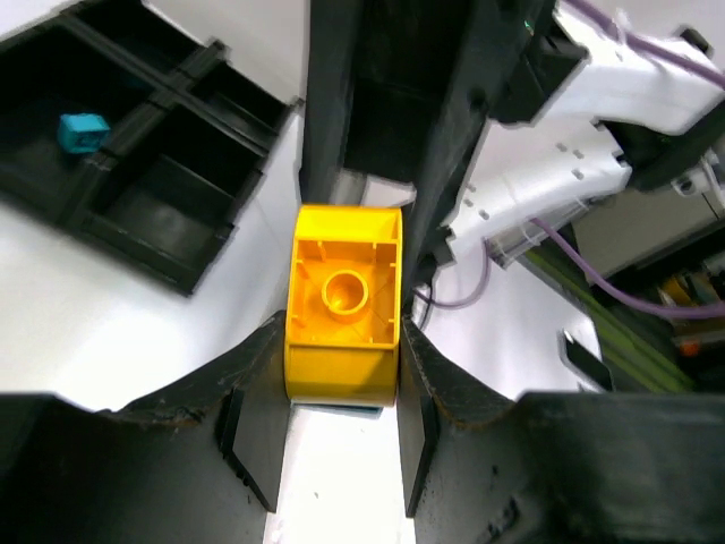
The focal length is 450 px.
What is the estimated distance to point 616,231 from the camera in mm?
3393

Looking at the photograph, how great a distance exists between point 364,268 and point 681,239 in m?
3.574

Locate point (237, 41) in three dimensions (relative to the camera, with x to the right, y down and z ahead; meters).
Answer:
(-0.198, -0.371, 0.698)

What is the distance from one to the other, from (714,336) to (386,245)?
15.763ft

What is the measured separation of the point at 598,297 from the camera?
3462 millimetres

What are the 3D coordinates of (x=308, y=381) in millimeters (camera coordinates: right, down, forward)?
(-11, 21, 88)

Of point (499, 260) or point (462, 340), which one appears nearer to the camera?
point (462, 340)

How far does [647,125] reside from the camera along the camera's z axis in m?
0.390

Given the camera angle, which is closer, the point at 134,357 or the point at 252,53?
the point at 134,357

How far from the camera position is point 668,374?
3.544 meters

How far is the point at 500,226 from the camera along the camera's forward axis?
0.482m

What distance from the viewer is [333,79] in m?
0.167

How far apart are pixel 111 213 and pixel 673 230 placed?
3511 mm

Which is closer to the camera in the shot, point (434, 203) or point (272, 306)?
point (434, 203)

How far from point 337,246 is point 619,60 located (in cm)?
30.5

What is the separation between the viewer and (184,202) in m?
0.494

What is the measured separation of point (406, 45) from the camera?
178 mm

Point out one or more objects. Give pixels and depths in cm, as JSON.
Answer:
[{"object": "tray", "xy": [137, 243], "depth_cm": 38.9}, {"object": "yellow lego", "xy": [342, 299], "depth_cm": 13.0}, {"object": "cyan lego", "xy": [83, 129], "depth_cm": 42.6}]
